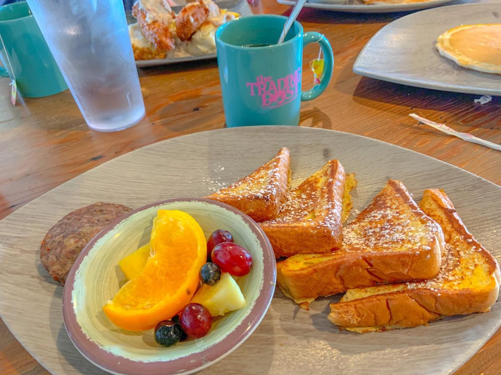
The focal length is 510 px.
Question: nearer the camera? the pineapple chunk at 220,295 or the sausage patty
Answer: The pineapple chunk is closer to the camera.

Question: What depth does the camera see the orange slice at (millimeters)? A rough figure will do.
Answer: 274 millimeters or so.

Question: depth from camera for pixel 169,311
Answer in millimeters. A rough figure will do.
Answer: 268 millimeters or so.

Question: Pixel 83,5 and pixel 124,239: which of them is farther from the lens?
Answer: Pixel 83,5 lies farther out.

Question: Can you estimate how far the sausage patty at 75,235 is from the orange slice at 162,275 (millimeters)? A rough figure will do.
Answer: The distance is about 83 millimeters.

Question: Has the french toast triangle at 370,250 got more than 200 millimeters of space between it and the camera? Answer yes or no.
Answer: Yes.

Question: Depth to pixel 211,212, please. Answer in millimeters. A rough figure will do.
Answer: Somewhere near 318 millimeters.

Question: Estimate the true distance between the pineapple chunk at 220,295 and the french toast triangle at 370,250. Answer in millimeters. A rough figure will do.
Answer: I get 99 millimeters.

